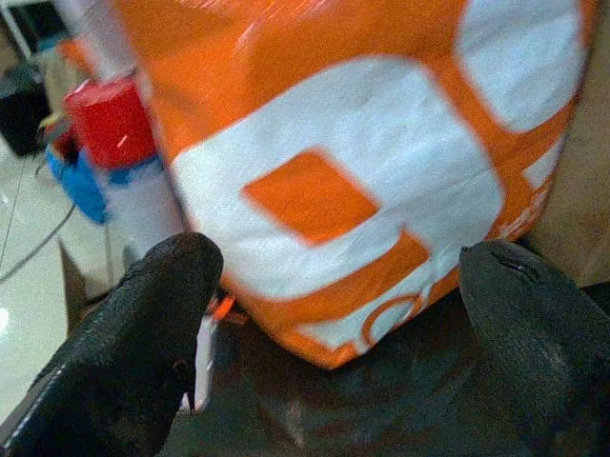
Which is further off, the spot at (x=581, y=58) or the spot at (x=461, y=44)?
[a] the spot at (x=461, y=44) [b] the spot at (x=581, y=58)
b
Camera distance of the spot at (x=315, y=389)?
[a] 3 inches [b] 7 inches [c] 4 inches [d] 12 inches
d
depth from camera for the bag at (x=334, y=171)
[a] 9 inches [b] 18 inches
a
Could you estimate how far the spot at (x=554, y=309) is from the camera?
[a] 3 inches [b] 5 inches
a
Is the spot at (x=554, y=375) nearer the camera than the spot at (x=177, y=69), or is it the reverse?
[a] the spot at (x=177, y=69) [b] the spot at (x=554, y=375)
b
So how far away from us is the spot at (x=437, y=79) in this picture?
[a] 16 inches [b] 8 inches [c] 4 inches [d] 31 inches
b
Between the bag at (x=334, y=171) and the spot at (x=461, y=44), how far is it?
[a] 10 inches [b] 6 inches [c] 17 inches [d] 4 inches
d
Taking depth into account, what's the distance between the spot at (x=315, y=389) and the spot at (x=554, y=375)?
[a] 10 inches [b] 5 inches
a
